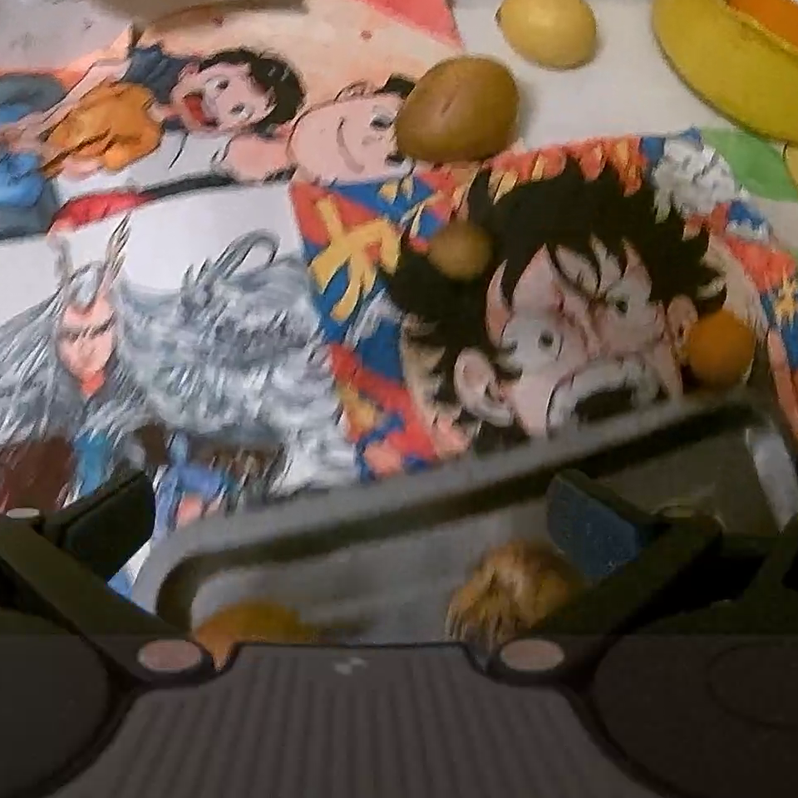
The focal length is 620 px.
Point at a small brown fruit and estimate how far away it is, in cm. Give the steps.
Position in the image: (460, 250)
Edge pixels: (440, 272), (483, 229)
Size in the image = √((483 − 440)² + (272 − 229)²) = 61 px
Actual size ≈ 2.8 cm
Depth = focal length × actual size / size in the image = 620 × 2.8 / 61 = 28.5 cm
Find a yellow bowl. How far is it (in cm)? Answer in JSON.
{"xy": [761, 84], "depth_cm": 28.6}
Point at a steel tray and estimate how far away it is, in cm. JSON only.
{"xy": [429, 491], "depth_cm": 23.5}
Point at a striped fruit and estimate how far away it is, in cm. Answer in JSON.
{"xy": [512, 591], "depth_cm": 18.9}
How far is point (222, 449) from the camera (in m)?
0.25
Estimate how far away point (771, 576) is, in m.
0.07
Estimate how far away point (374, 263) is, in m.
0.29
